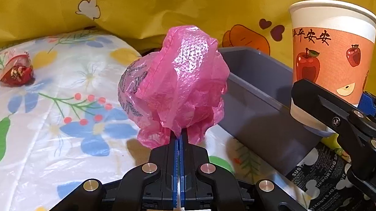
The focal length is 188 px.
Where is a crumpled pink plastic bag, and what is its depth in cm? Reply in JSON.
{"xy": [178, 87], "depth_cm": 9.3}
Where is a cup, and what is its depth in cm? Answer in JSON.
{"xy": [335, 56], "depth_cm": 8.0}
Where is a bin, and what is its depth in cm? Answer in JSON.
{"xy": [258, 99], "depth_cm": 22.0}
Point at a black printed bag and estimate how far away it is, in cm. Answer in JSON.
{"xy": [322, 176], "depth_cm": 33.1}
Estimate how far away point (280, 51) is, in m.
0.477
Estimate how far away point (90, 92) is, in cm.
27.4
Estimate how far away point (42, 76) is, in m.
0.277
